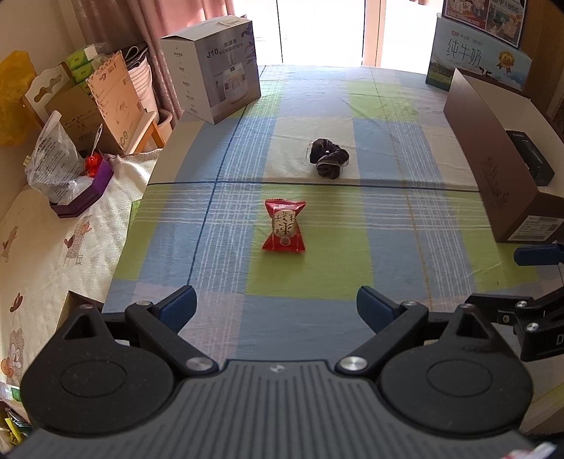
[INFO] estimated depth of the red snack packet @ (284, 226): 304 millimetres
[INFO] how much farther the dark scrunchie @ (328, 157) is than pixel (263, 368): 284 millimetres
[INFO] depth reading for the checked tablecloth @ (405, 247): 300 millimetres
[INFO] range to pixel (214, 49): 363 millimetres
[INFO] pixel (315, 81) vs pixel (385, 237) farther: pixel (315, 81)
[INFO] est. distance pixel (90, 309) to the red snack packet @ (284, 226): 242 millimetres
